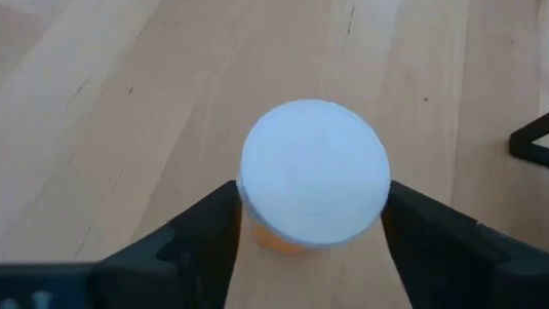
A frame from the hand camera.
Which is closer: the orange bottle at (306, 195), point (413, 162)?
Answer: orange bottle at (306, 195)
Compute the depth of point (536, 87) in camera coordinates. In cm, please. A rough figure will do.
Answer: 20
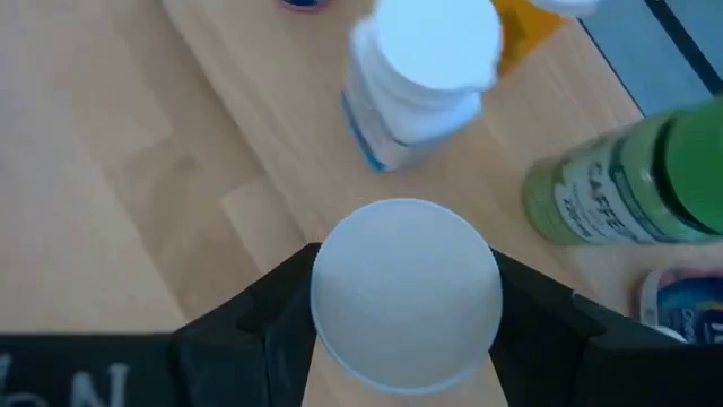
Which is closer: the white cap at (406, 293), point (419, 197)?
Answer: white cap at (406, 293)
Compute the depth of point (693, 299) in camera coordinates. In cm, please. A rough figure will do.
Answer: 16
